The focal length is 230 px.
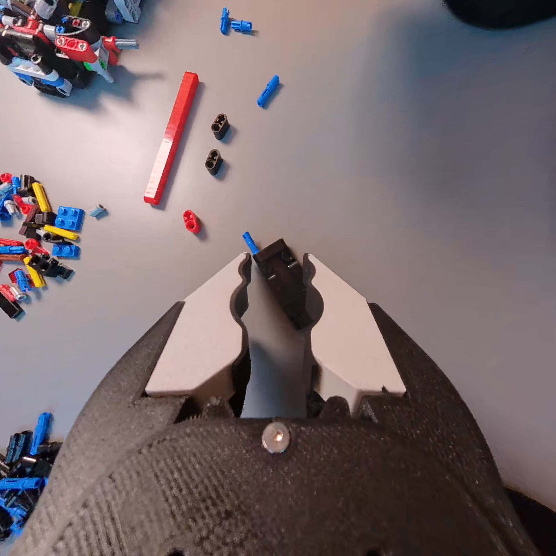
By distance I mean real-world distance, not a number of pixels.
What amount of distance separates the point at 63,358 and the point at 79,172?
0.135 metres

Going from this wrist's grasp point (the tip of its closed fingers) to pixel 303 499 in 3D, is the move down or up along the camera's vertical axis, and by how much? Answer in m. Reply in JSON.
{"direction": "down", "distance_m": 0.054}

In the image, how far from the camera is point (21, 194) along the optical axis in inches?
6.65

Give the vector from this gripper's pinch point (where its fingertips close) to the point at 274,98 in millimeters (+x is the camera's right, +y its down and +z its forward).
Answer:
(-2, -119, 21)

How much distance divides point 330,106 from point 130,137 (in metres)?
0.151

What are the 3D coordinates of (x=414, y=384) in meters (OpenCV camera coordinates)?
(0.038, 0.030, 0.065)

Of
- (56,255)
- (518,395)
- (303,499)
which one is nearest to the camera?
(303,499)

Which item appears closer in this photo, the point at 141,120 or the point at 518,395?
the point at 518,395

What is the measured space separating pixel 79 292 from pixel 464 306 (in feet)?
0.853

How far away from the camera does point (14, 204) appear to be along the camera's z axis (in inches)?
6.71

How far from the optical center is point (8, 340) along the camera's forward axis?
16.2 cm

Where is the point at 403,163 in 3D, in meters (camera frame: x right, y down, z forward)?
(0.088, -0.080, 0.163)

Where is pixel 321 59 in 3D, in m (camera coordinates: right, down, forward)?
(0.032, -0.164, 0.175)

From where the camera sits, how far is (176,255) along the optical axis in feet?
0.538

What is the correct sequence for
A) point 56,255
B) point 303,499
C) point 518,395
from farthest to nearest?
point 56,255, point 518,395, point 303,499

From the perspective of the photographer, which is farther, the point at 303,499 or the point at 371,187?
the point at 371,187

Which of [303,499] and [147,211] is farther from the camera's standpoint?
[147,211]

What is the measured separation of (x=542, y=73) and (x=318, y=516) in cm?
28.5

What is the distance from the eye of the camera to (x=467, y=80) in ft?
0.546

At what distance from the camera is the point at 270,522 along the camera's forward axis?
0.129 ft

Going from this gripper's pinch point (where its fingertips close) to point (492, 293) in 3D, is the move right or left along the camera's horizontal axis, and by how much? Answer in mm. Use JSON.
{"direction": "right", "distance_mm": 138}

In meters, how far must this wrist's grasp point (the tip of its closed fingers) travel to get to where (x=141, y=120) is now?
0.149

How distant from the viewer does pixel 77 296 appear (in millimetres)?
163

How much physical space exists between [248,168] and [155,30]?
0.140 meters

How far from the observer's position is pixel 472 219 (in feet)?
0.511

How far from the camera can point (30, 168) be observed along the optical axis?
0.579ft

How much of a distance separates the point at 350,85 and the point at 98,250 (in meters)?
0.219
